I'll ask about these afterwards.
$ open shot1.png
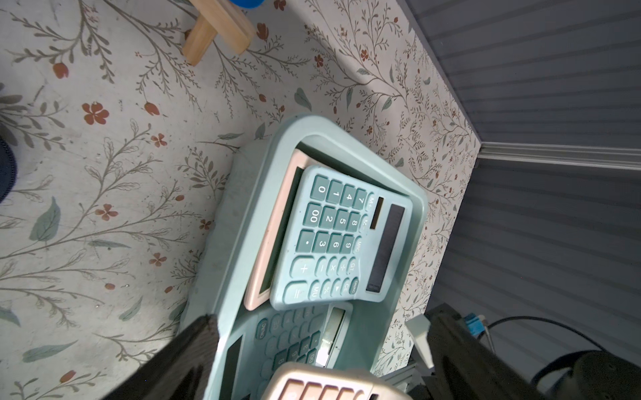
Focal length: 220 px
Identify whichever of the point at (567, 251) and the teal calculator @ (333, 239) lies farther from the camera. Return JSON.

{"value": "point at (567, 251)"}

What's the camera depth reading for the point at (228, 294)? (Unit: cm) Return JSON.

{"value_cm": 13.4}

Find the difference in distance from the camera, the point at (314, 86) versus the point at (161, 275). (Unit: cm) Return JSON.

{"value_cm": 6.5}

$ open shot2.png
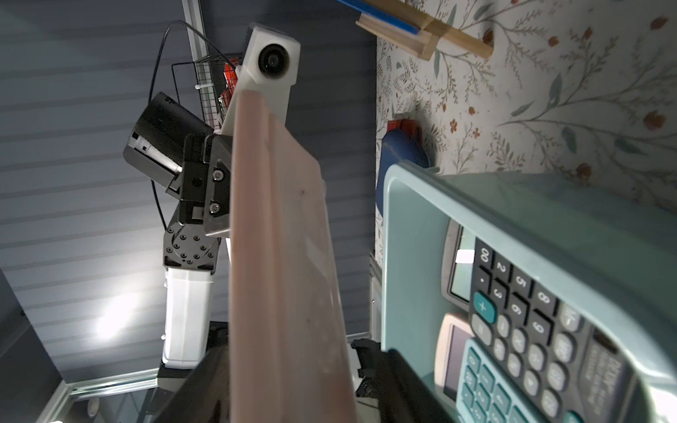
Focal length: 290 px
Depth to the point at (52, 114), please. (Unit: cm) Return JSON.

{"value_cm": 53.7}

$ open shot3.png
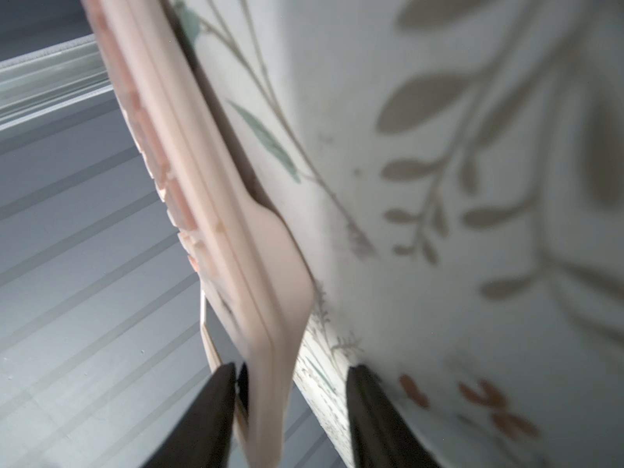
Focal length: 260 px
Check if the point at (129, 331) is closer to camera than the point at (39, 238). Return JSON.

{"value": false}

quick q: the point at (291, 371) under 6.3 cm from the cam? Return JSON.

{"value": false}

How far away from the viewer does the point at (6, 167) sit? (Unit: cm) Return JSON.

{"value_cm": 24.3}

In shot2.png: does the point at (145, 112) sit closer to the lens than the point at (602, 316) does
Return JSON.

{"value": false}

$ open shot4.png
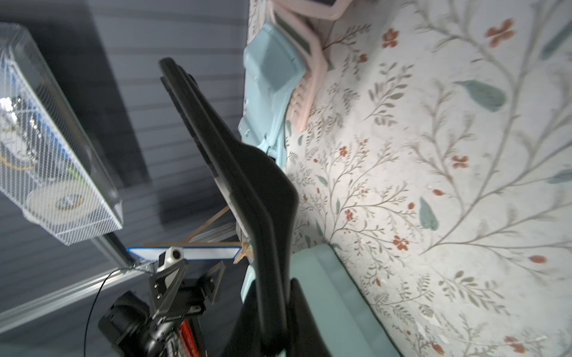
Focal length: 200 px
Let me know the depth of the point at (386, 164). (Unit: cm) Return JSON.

{"value_cm": 23.6}

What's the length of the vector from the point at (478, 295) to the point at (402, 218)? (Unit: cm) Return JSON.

{"value_cm": 8.5}

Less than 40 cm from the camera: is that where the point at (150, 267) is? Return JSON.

{"value": false}

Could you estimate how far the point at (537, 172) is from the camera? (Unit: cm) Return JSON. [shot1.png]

{"value_cm": 65.8}

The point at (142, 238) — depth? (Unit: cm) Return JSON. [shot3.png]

{"value_cm": 30.5}

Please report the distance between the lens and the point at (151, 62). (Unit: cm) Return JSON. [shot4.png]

{"value_cm": 39.9}

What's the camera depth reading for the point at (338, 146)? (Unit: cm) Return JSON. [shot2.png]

{"value_cm": 71.1}

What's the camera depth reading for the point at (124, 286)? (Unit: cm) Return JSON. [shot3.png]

{"value_cm": 29.7}

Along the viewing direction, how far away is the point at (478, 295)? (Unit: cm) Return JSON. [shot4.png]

{"value_cm": 18.7}

